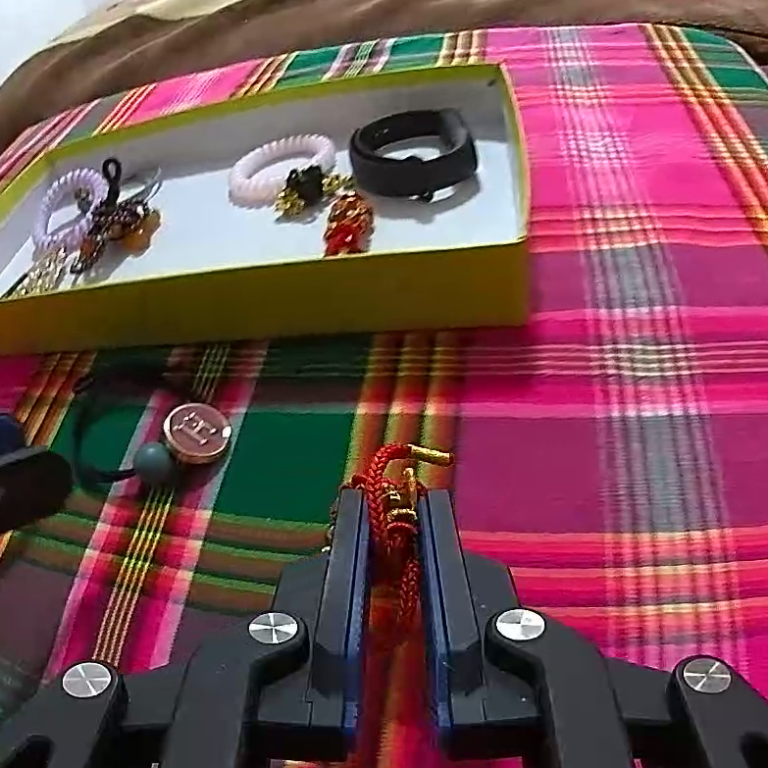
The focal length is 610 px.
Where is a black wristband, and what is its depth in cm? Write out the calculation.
Location: (384, 176)
Opposite edges: (350, 161), (476, 150)
Span in the image = sqrt((476 - 350)^2 + (161 - 150)^2) = 126 px
Real span: about 5.3 cm
Distance = focal length * real span / span in the image = 610 * 5.3 / 126 = 25.7 cm
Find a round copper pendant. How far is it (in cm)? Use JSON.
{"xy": [198, 433], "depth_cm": 17.4}
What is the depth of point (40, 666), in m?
0.135
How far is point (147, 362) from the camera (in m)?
0.212
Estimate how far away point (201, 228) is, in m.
0.264
